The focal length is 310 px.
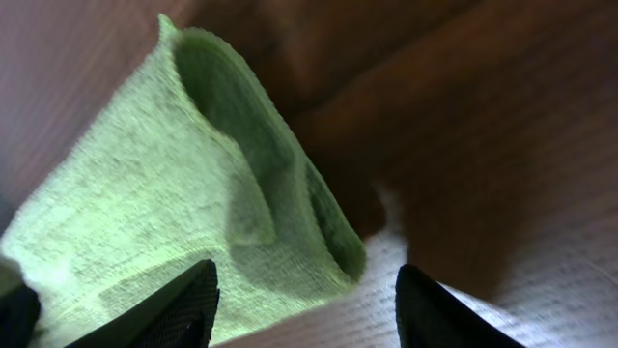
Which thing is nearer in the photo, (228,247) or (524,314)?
(524,314)

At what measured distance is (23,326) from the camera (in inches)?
8.12

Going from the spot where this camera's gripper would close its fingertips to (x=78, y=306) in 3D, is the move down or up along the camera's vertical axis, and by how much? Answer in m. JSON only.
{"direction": "down", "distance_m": 0.046}

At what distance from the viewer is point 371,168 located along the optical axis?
10.1cm

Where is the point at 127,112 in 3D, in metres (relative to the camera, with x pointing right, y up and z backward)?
(-0.065, 0.022, -0.114)

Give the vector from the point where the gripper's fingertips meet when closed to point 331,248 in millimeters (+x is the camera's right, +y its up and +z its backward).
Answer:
(8, 11, -5)

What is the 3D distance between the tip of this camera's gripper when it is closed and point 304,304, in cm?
1.6

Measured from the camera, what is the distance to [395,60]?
3.60 inches

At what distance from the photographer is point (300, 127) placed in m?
0.11

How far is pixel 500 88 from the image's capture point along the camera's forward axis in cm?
8.1

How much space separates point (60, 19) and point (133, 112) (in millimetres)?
98

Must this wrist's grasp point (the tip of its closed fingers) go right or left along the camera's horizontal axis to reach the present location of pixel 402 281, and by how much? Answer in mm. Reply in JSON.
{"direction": "right", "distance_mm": 28}

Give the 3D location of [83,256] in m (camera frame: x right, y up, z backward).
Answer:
(-0.119, -0.045, -0.166)

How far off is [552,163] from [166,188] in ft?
0.41

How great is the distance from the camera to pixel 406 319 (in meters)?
0.09

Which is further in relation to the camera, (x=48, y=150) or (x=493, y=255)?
(x=48, y=150)

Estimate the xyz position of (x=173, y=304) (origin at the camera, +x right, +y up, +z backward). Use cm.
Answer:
(-2.9, -2.8, -6.7)

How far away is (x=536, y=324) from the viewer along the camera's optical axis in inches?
3.47

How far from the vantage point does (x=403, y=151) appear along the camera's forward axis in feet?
0.31

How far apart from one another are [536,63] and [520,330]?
74mm

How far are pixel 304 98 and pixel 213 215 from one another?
5.4 cm

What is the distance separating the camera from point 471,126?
0.09m

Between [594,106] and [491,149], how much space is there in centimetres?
2.3

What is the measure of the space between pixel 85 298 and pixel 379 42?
206mm

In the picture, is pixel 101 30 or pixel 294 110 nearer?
pixel 294 110

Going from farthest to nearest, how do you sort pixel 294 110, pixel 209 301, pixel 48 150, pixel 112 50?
pixel 48 150 → pixel 112 50 → pixel 294 110 → pixel 209 301

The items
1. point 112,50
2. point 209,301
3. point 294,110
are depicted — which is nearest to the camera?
point 209,301
